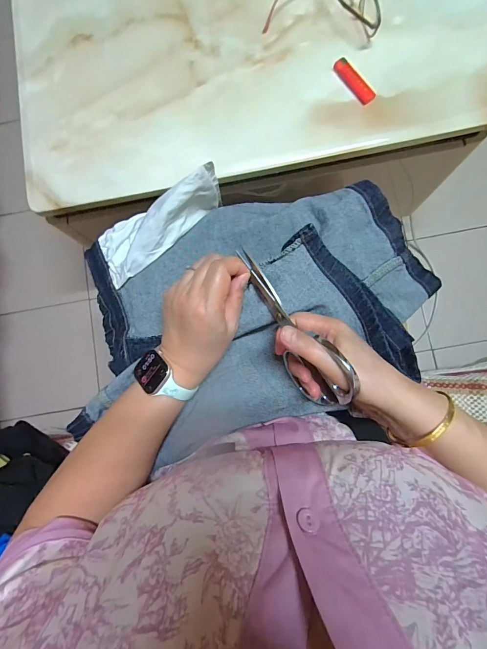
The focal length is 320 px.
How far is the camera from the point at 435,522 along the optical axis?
0.671 ft

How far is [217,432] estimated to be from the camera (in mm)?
349

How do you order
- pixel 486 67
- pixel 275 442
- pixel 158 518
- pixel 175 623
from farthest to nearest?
pixel 486 67 > pixel 275 442 > pixel 158 518 > pixel 175 623

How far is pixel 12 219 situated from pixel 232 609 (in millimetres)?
1112

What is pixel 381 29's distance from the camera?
48.0 centimetres

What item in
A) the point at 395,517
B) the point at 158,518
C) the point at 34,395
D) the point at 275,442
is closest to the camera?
the point at 395,517

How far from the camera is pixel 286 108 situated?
1.575ft

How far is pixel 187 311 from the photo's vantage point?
0.308 m

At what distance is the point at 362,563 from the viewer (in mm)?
193

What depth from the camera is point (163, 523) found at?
23.1cm

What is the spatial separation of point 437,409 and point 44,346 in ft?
3.512

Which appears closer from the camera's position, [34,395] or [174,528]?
[174,528]

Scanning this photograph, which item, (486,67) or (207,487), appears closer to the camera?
(207,487)

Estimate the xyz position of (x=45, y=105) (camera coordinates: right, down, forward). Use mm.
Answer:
(-316, -350, 517)

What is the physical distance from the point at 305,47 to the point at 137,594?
2.218 feet

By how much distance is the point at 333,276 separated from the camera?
1.145 ft

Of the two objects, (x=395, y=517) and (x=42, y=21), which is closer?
(x=395, y=517)

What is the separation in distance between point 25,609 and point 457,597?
0.271m

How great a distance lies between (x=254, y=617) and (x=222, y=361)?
231mm

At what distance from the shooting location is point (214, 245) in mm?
420

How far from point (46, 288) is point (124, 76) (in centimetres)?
66.9

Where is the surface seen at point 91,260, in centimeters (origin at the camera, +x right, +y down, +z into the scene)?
(-20.8, -8.8, 44.5)

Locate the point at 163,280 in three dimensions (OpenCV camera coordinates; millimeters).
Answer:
(-97, -54, 393)
